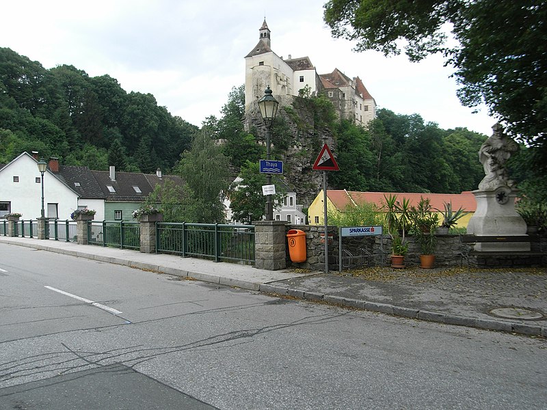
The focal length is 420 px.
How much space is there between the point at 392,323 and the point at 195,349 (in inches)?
126

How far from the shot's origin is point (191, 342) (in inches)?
211

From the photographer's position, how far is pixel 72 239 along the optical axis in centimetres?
2347

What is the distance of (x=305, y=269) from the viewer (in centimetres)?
1134

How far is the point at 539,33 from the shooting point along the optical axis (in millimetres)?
10148

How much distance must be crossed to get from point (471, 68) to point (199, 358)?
1197 centimetres

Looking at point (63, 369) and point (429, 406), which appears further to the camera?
point (63, 369)

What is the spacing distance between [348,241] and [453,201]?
69289mm

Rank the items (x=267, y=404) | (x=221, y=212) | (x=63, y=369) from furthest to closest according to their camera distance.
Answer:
1. (x=221, y=212)
2. (x=63, y=369)
3. (x=267, y=404)

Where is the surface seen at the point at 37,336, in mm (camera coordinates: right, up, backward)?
(-3117, -1737, -5531)

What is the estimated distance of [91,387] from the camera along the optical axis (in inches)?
154

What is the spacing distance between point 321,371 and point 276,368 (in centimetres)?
48

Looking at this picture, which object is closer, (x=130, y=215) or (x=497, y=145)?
(x=497, y=145)

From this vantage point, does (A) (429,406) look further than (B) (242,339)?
No

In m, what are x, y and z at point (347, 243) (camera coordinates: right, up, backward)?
(2.00, -1.05, -11.39)

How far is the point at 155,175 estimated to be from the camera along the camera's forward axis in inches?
2498

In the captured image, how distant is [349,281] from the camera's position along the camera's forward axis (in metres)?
9.55

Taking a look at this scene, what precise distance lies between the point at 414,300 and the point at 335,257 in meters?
3.73

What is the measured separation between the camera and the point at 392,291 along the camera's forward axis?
8.42m

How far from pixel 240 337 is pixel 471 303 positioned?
4.31m

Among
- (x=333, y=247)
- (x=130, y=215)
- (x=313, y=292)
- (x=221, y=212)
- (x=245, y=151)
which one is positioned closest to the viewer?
(x=313, y=292)

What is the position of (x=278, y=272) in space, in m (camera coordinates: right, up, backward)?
(0.14, -1.79, -11.14)

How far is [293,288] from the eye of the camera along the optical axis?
8.91 m
